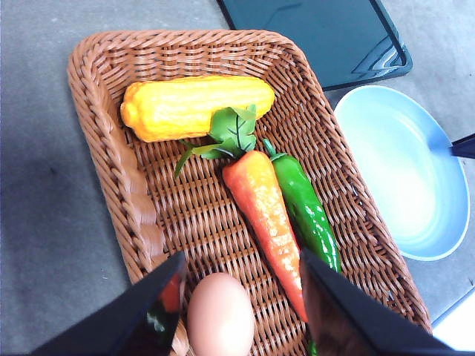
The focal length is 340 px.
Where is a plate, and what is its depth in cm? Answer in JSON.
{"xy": [416, 181], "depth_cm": 40.4}
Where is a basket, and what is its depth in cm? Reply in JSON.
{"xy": [164, 215], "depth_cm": 25.5}
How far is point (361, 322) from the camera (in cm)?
7.8
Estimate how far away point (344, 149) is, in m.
0.287
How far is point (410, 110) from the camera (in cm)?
42.2
